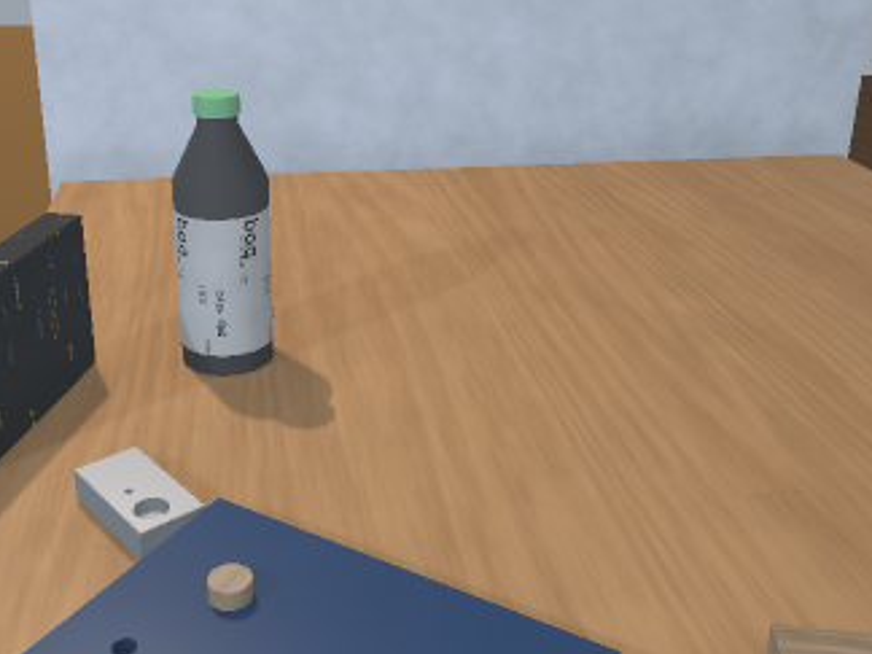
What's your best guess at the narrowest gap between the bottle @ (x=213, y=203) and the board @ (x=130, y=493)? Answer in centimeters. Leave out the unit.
11.9
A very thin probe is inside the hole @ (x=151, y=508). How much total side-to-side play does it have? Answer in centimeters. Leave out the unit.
1.9
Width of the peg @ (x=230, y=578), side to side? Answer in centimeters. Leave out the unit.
2.0
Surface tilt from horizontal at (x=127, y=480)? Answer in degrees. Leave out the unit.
0
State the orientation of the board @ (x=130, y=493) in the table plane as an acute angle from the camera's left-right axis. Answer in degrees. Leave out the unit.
47
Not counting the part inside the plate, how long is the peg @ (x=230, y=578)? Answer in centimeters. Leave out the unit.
0.9
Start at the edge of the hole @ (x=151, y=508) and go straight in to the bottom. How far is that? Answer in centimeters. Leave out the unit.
0.6
